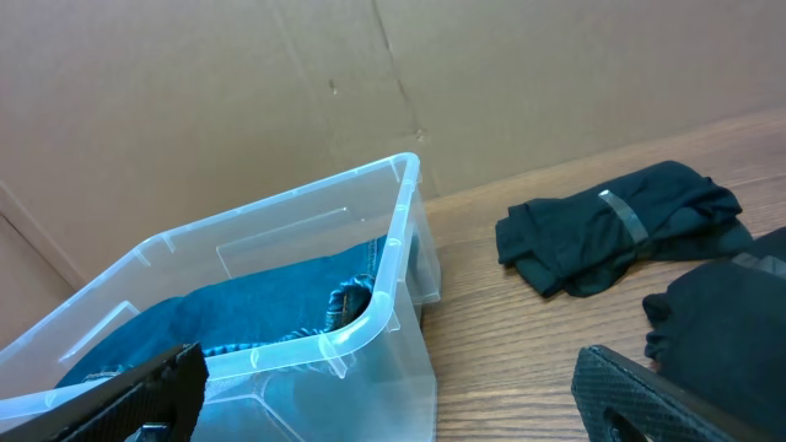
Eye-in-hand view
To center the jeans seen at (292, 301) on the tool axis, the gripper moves 10 cm left and 17 cm down.
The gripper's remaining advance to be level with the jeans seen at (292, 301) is 25 cm.
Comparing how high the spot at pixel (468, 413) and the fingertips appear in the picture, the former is lower.
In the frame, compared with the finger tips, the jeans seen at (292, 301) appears higher.
